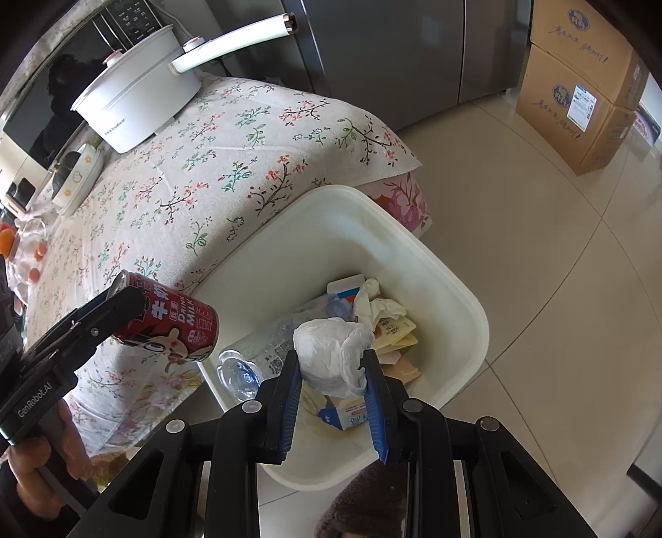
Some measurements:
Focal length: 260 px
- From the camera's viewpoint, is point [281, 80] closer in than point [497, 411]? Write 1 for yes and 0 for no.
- 0
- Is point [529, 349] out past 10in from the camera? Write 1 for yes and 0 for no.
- 1
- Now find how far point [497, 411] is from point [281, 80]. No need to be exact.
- 34in
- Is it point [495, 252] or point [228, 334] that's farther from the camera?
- Point [495, 252]
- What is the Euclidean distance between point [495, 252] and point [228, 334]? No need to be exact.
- 20in
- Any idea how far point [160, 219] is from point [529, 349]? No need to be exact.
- 24in
